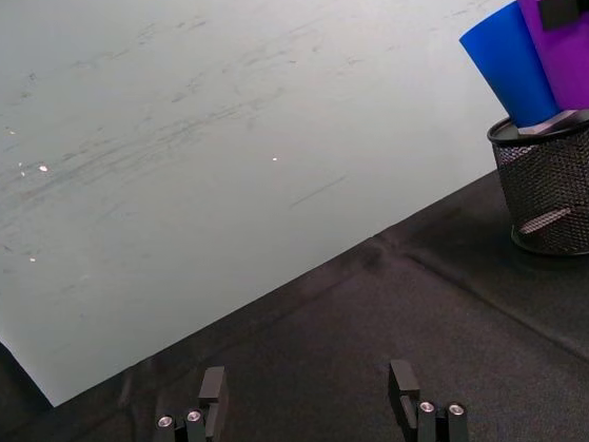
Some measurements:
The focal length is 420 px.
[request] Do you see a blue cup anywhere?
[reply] yes
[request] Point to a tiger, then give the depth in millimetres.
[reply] I don't see a tiger.
